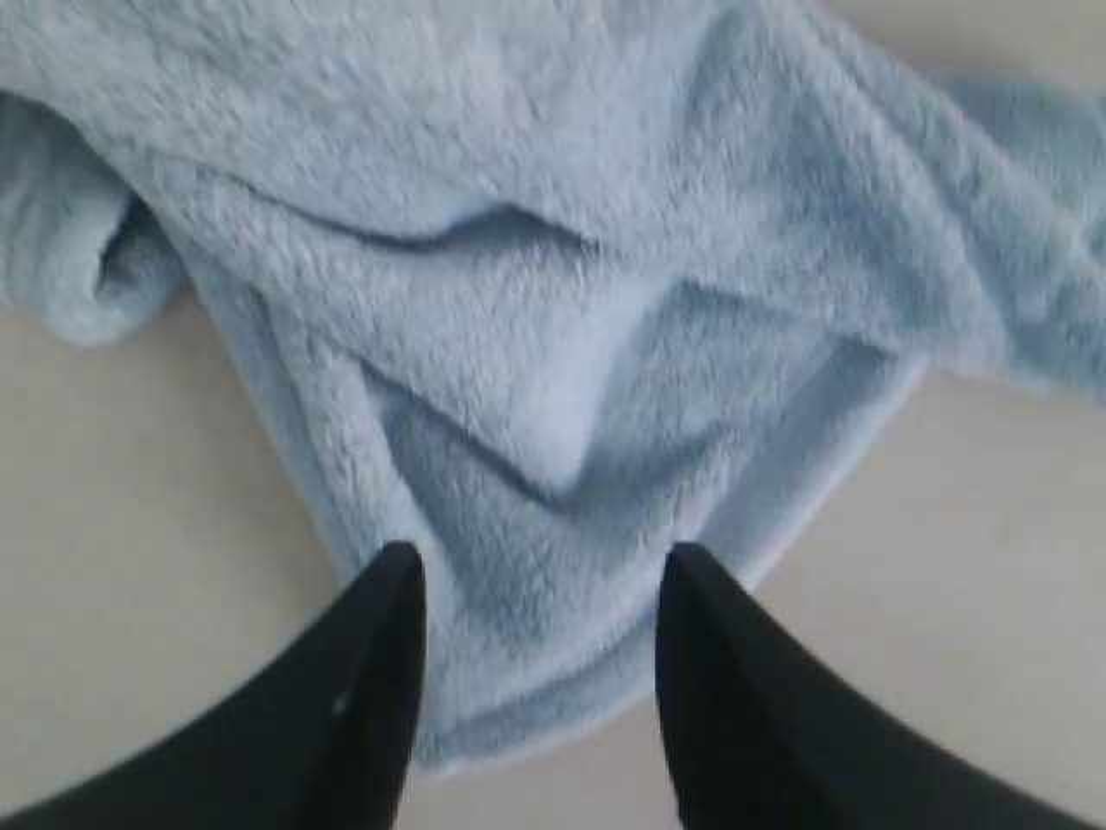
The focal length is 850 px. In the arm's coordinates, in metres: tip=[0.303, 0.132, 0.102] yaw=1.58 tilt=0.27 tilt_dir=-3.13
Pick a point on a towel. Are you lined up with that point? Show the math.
Towel: at (728, 267)
Spot straight below the gripper: (542, 479)
Error right in the picture ≈ 0.045 m
Error up in the picture ≈ 0.054 m
Picture right, in the arm's axes = (cos(yaw), sin(yaw)) = (cos(1.58), sin(1.58)) = (-0.009, 1.000)
Picture up, in the arm's axes = (-sin(yaw), cos(yaw)) = (-1.000, -0.009)
Move = error right · picture right + error up · picture up = 0.045 · (-0.009, 1.000) + 0.054 · (-1.000, -0.009) = (-0.054, 0.045) m
New position = tip + move = (0.303, 0.132) + (-0.054, 0.045) = (0.249, 0.177) m
Distance to move = √((-0.054)² + 0.045²) = 0.070 m
Lined up (within 0.02 m)? 0.070 ≥ 0.02, so no
